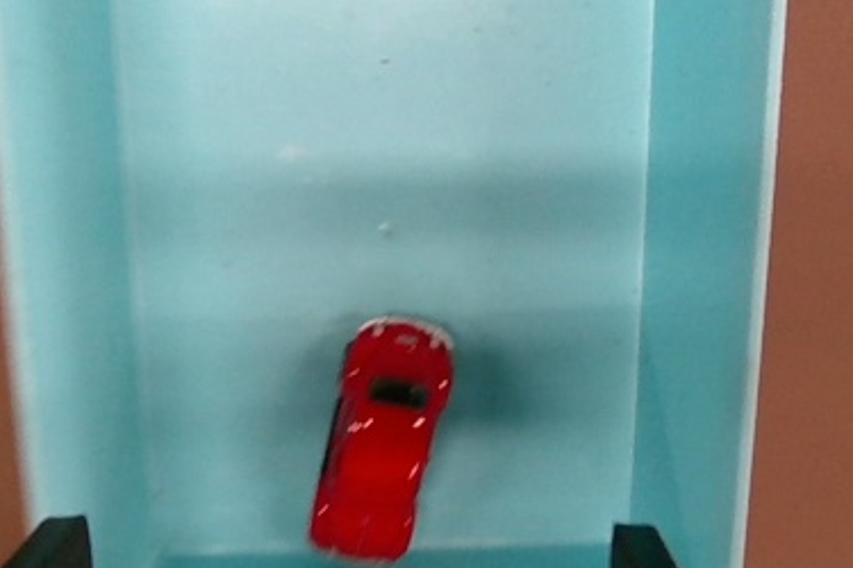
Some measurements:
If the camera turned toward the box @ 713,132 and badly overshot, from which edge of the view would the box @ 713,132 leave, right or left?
Left
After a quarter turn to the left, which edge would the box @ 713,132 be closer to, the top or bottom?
Top
